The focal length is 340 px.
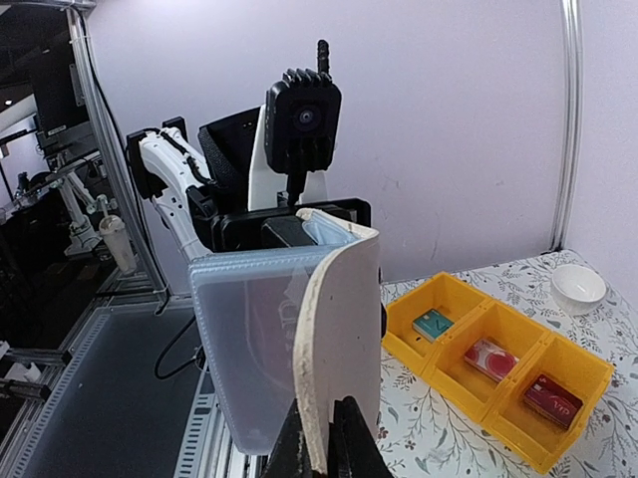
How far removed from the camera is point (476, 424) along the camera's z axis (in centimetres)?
40.0

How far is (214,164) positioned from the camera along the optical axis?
10.03 inches

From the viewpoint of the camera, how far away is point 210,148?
249 mm

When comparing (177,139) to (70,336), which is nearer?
(177,139)

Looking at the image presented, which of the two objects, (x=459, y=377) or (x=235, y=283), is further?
(x=459, y=377)

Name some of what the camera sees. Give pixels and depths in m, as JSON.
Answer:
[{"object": "yellow three-compartment bin", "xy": [460, 398], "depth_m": 0.411}]

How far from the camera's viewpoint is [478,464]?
0.345m

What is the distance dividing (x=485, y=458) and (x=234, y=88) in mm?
735

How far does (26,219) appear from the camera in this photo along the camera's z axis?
8.471 ft

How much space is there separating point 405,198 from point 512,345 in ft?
1.218

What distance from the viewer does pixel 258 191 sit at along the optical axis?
0.663ft

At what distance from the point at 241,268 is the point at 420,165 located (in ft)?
2.063

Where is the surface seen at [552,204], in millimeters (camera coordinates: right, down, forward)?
(586, -82, 717)

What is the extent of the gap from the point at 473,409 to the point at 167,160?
1.685ft

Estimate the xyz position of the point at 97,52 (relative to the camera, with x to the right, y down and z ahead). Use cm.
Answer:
(-46.4, -38.5, 52.7)

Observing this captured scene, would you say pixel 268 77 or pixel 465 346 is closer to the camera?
pixel 465 346

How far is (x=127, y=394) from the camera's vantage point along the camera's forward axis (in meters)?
0.528

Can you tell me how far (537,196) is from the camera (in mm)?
707
